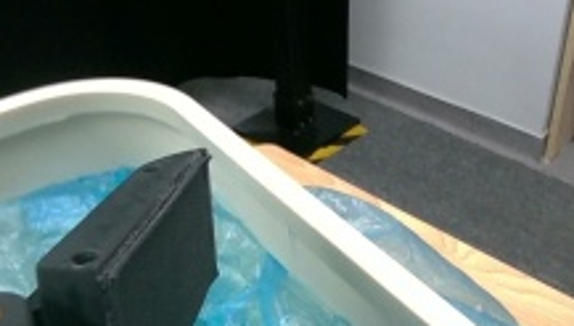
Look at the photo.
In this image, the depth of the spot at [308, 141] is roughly 5.7 ft.
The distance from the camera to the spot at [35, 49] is 4.5 ft.
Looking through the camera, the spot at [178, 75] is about 5.5 ft away.
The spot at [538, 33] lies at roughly 4.7 ft from the camera.
